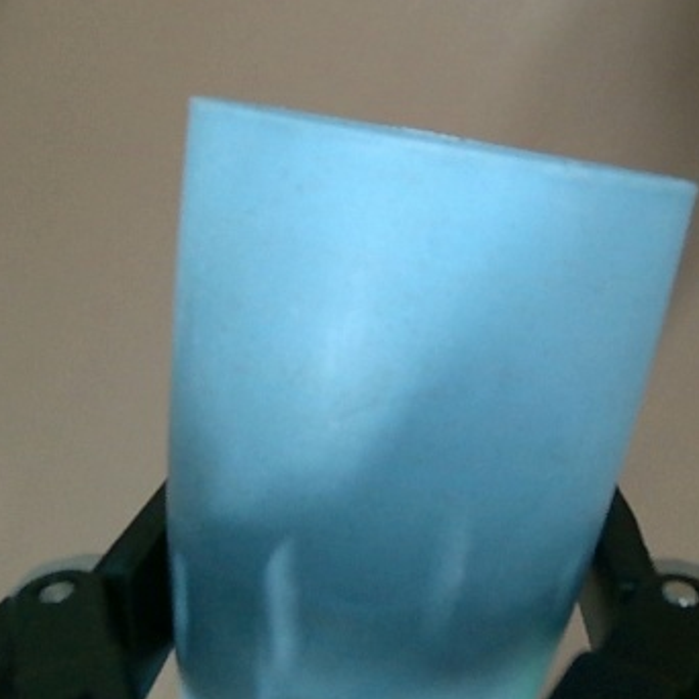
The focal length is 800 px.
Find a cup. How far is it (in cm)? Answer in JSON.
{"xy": [417, 313], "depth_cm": 9.4}
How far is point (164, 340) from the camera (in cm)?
56.6
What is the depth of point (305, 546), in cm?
10.5
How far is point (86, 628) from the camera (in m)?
0.10
